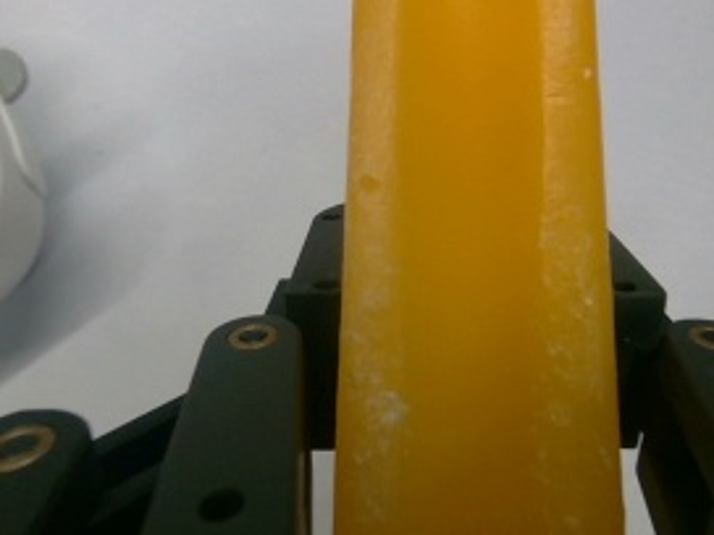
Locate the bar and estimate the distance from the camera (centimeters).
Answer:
(476,145), 7.5 centimeters

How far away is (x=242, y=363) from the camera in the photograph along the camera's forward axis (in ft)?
0.245

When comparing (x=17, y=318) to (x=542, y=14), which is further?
(x=17, y=318)

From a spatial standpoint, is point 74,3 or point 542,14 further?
point 74,3

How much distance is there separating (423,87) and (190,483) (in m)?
0.056

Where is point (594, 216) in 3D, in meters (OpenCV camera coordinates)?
(0.032, -0.007, 0.073)

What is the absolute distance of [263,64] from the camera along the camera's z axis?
0.798ft

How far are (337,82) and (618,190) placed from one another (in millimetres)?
124

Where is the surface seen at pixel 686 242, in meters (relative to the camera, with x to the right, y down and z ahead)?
(0.131, -0.010, 0.214)

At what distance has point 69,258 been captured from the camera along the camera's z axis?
21.7 centimetres

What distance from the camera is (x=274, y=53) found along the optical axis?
0.245 metres

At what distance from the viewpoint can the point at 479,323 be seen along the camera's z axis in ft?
0.232

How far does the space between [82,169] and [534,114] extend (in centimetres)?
20.1

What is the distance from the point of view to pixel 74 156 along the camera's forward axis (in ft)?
0.756

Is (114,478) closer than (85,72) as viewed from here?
Yes

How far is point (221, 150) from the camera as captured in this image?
23.0cm

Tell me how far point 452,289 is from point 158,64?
0.703 feet

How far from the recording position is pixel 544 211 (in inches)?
2.88
